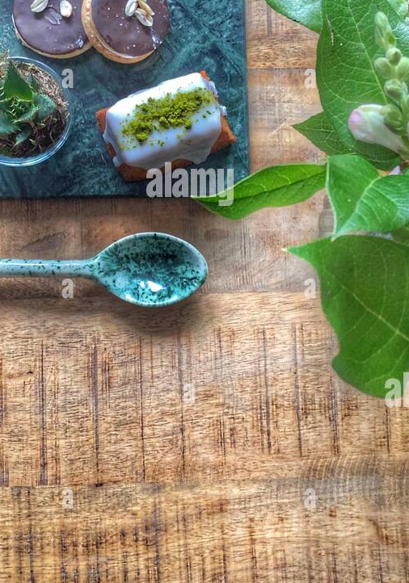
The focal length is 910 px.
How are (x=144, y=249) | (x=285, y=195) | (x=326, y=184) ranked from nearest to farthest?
(x=326, y=184)
(x=285, y=195)
(x=144, y=249)

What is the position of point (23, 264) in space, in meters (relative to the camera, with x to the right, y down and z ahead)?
(-0.17, -0.03, 0.87)

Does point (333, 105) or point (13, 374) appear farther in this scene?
point (13, 374)

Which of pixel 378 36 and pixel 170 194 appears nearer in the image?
pixel 378 36

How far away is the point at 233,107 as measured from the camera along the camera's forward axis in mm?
886

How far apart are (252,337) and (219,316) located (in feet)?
0.12

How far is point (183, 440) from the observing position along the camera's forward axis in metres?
0.89

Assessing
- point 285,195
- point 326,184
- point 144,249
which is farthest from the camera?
point 144,249

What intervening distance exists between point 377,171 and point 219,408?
0.48 m

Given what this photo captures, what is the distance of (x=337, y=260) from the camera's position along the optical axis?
0.45m

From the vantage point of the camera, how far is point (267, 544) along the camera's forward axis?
886 millimetres

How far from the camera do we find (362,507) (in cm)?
89

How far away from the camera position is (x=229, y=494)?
34.9 inches

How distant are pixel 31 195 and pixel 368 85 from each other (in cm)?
48

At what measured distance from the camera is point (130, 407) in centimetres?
89

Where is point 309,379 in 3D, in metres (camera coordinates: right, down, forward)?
(0.10, 0.08, 0.89)

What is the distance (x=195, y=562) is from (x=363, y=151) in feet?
1.73

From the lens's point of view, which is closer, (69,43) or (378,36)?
(378,36)

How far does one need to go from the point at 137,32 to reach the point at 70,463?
1.38 feet

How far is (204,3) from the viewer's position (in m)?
0.89

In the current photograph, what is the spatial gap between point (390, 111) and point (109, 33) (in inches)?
19.9

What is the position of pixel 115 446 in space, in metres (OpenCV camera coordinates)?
(-0.09, 0.15, 0.89)

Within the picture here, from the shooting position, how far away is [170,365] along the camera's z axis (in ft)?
2.92
